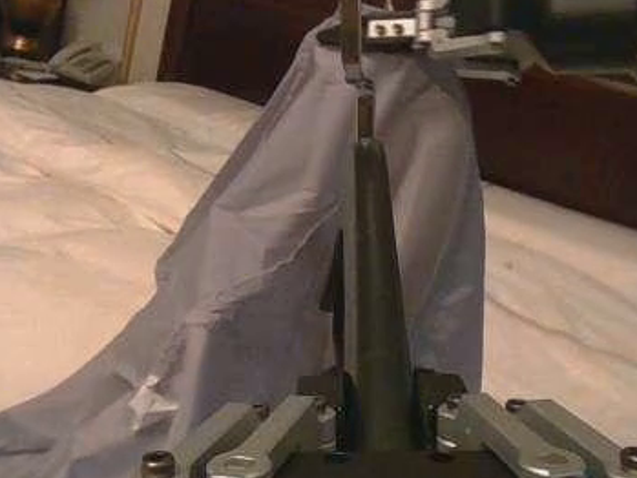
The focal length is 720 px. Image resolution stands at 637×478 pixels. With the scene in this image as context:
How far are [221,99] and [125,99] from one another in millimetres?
309

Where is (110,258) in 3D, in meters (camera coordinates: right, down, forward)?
(-0.262, 0.023, 0.914)

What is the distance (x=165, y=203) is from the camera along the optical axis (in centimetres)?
112.7

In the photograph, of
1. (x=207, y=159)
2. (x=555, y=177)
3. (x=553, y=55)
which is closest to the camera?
(x=553, y=55)

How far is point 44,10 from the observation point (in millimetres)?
2519

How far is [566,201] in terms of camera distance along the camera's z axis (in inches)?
71.79

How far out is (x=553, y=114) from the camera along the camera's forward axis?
1.807m

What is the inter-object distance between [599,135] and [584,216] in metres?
0.235

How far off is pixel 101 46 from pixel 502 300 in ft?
6.392

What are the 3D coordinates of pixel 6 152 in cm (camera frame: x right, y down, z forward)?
(-56.8, -15.9, 131.8)

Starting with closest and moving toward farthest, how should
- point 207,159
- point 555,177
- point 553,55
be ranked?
1. point 553,55
2. point 207,159
3. point 555,177

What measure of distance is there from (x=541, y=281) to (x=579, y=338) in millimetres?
150

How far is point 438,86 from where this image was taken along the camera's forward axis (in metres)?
0.376

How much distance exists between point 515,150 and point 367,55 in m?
1.576

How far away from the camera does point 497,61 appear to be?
390mm

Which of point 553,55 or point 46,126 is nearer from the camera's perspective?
point 553,55

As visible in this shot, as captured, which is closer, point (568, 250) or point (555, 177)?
point (568, 250)

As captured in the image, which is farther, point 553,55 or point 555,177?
point 555,177

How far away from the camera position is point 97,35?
8.855 ft

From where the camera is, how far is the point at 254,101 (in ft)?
7.546

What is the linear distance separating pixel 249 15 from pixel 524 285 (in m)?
1.527

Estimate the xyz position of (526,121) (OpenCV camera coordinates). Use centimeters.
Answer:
(54.0, -30.6, 184.7)

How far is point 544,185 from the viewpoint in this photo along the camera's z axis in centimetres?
184.5
